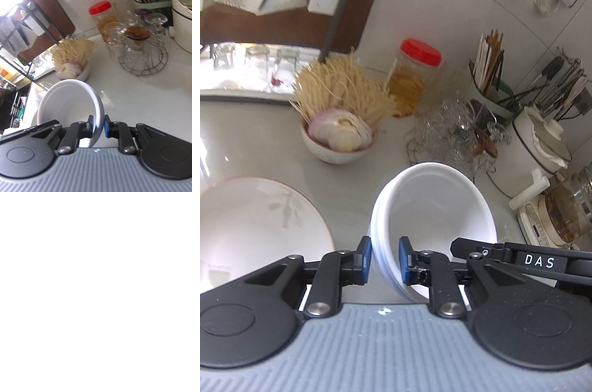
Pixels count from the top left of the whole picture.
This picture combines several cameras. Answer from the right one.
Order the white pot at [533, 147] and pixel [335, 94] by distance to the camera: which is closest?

pixel [335, 94]

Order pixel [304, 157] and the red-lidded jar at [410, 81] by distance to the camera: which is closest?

pixel [304, 157]

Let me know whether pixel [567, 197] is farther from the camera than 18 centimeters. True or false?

true

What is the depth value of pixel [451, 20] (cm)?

38.0 centimeters

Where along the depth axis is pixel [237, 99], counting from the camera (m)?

0.317 meters

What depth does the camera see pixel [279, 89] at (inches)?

14.0 inches

